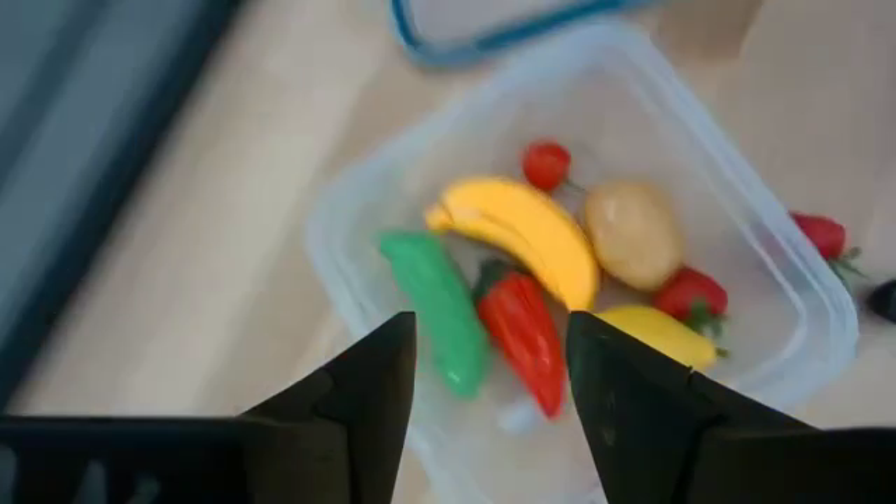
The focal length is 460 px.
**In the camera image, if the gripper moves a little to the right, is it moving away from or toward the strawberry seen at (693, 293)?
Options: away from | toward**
toward

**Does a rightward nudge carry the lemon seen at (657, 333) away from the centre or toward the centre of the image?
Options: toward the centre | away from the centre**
away from the centre

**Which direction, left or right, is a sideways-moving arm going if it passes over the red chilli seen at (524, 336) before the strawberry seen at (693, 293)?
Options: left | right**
right

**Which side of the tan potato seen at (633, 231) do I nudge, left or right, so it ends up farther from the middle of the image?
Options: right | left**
left

